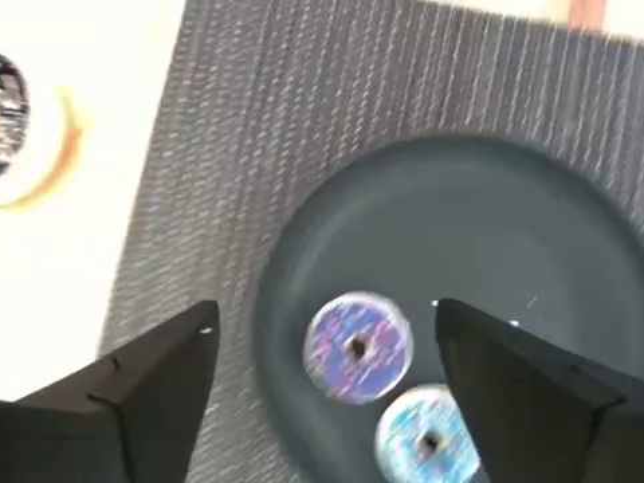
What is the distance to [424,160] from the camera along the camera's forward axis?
0.22 m

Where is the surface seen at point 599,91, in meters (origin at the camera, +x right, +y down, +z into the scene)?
(0.146, -0.079, 0.240)

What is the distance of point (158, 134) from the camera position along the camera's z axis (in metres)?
0.24

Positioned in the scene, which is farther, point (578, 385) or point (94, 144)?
point (94, 144)

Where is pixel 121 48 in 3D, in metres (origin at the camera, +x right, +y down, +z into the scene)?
(-0.116, -0.111, 0.242)

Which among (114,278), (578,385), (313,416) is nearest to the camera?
(578,385)

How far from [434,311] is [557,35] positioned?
16.4 cm

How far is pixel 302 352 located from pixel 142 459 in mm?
155

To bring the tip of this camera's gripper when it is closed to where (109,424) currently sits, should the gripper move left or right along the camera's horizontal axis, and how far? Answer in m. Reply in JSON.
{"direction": "left", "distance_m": 0.030}

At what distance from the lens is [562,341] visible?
0.22 m

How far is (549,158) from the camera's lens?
214 millimetres

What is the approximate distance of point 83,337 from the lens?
227mm

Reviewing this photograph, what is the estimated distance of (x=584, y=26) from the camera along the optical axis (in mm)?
244

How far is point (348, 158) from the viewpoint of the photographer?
0.775ft

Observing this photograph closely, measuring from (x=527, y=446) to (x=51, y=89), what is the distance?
262mm

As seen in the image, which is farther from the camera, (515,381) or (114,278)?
(114,278)

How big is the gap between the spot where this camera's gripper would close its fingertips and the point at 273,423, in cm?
11.9

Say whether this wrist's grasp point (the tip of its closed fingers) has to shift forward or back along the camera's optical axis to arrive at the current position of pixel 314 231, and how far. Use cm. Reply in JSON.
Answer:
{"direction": "forward", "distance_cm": 10.8}

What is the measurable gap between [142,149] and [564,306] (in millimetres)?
236

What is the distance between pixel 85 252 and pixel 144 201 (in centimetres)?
4.3

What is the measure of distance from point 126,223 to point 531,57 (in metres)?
0.24

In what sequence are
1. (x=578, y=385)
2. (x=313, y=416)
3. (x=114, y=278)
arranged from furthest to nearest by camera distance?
(x=114, y=278) → (x=313, y=416) → (x=578, y=385)

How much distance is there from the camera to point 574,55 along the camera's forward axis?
9.53 inches

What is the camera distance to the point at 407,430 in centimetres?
20.4

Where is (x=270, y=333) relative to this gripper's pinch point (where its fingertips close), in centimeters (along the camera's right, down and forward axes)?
(-2.8, 2.4, 9.9)

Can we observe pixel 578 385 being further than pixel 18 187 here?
No

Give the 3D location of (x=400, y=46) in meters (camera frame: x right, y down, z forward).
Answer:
(0.043, -0.107, 0.242)
